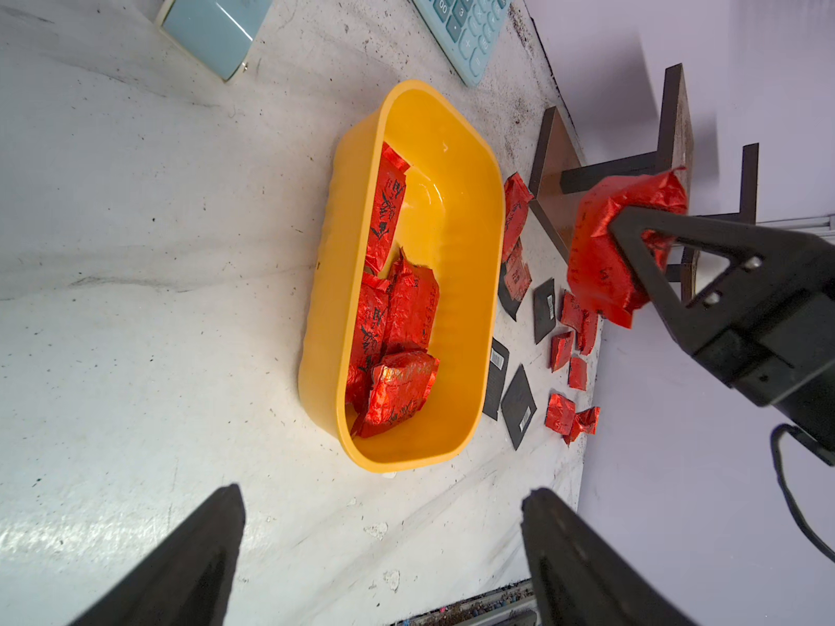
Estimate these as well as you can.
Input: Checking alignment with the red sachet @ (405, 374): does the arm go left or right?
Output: right
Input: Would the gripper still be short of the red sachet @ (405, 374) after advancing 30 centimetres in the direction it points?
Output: No.
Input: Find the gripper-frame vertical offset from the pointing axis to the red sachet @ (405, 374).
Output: Down by 7.3 centimetres.
